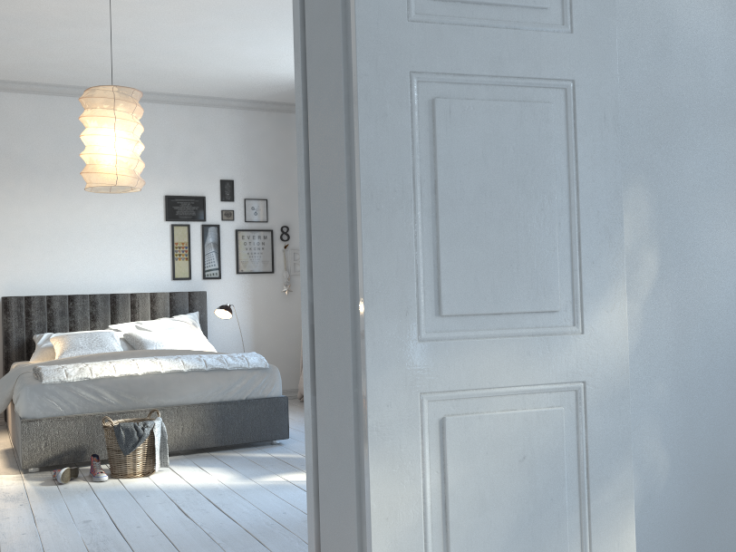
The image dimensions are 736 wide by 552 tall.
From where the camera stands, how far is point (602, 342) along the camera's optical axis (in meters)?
1.93

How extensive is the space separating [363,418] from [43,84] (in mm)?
5929

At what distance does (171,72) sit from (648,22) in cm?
496

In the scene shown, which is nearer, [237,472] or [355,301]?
[355,301]

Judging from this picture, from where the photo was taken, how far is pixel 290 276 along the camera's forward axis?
7.72m

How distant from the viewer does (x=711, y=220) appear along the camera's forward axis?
7.67ft

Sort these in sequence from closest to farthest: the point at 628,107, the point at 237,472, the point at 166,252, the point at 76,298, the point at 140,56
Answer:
the point at 628,107, the point at 237,472, the point at 140,56, the point at 76,298, the point at 166,252

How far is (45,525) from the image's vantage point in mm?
3575

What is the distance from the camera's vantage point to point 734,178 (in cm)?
239

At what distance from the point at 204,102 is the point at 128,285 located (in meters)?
1.80

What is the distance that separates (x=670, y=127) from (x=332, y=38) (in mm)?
1026

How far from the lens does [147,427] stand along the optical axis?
4.44 m

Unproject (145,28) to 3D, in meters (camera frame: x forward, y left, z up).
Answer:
(5.41, 1.50, 1.67)

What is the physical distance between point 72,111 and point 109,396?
10.2 ft

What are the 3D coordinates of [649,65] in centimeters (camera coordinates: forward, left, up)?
(225, -78, 59)

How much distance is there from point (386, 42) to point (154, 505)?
9.39ft

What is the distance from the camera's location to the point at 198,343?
6.80m

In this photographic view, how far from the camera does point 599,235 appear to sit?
193cm

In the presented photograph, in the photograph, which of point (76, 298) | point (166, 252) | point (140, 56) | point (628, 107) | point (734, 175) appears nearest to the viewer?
point (628, 107)

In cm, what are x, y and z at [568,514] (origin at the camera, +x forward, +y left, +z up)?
(190, -47, -56)

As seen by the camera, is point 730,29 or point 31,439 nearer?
point 730,29

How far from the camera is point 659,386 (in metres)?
2.23

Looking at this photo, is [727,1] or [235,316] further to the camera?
[235,316]
